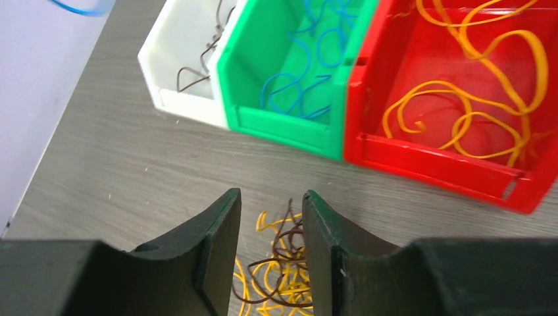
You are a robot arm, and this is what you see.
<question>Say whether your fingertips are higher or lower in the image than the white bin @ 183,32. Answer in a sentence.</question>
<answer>In the image, the fingertips appear lower than the white bin @ 183,32.</answer>
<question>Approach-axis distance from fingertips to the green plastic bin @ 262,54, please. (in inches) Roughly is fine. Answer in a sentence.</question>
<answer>The forward distance from the fingertips along the tool axis to the green plastic bin @ 262,54 is 7 in.</answer>
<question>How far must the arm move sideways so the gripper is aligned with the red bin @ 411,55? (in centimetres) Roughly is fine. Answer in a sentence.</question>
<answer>The left/right gap between the gripper fingers and the red bin @ 411,55 measures 13 cm right.</answer>
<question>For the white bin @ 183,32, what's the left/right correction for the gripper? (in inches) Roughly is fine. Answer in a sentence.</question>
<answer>Laterally, the white bin @ 183,32 lies away from the gripper tips by 4 in left.</answer>
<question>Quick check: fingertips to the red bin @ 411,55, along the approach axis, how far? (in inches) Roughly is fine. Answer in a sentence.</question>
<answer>Along the gripper's pointing direction, the red bin @ 411,55 lies ahead of the fingertips by 6 in.</answer>
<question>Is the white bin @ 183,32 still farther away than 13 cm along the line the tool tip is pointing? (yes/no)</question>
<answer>Yes.</answer>
